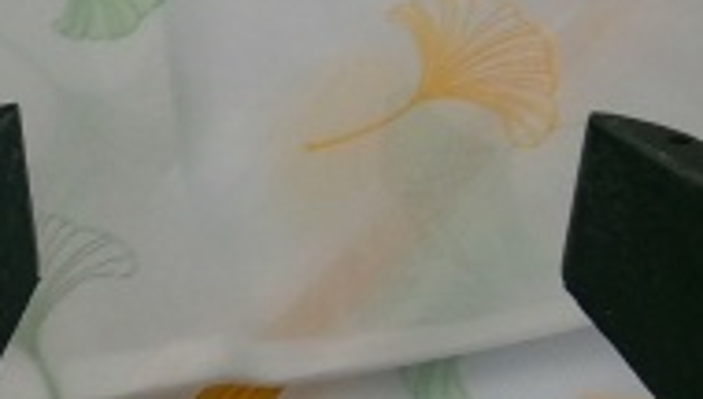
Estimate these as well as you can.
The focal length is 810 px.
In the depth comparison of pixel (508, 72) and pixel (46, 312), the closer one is pixel (46, 312).
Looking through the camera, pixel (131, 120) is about 18.8cm away.
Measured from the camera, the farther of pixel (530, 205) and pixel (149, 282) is pixel (530, 205).
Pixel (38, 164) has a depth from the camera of 17.2cm.
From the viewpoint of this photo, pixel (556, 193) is 19.9cm away.
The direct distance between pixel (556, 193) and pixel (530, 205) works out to 0.8cm.
